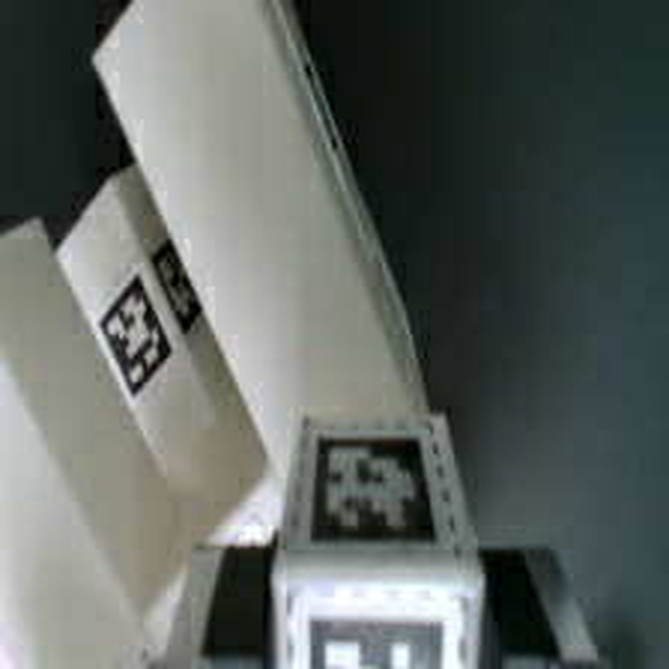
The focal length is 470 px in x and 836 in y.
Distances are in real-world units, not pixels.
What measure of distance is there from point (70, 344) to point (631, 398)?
21.5 centimetres

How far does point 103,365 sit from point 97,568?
0.03 m

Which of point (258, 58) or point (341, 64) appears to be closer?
point (258, 58)

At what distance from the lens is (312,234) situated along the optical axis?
9.4 centimetres

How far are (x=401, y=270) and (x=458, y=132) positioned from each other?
0.04 metres

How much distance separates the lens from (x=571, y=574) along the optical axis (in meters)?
0.22

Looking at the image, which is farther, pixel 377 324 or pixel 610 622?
pixel 610 622

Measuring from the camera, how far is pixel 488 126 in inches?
7.41

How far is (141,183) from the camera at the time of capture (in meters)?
0.17

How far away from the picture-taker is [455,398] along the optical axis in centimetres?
20.7

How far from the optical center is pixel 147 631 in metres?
0.11

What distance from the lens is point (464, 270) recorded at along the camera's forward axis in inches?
7.79

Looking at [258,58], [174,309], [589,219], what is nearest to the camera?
[258,58]

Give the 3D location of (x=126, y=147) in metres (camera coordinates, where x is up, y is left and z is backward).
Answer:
(0.041, 0.086, -0.191)

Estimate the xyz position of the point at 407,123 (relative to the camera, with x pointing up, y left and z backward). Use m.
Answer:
(0.046, -0.027, -0.188)

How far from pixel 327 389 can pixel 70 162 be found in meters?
0.15

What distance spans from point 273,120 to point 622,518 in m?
0.20

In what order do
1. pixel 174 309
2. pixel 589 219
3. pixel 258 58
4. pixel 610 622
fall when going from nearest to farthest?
pixel 258 58, pixel 174 309, pixel 589 219, pixel 610 622

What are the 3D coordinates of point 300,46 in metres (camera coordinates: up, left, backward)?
(0.056, 0.014, -0.167)

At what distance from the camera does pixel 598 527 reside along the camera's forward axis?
21.7 centimetres

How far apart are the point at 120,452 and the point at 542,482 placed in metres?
0.17

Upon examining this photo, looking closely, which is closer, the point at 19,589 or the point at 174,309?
the point at 19,589

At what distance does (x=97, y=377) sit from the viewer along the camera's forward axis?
4.95 inches
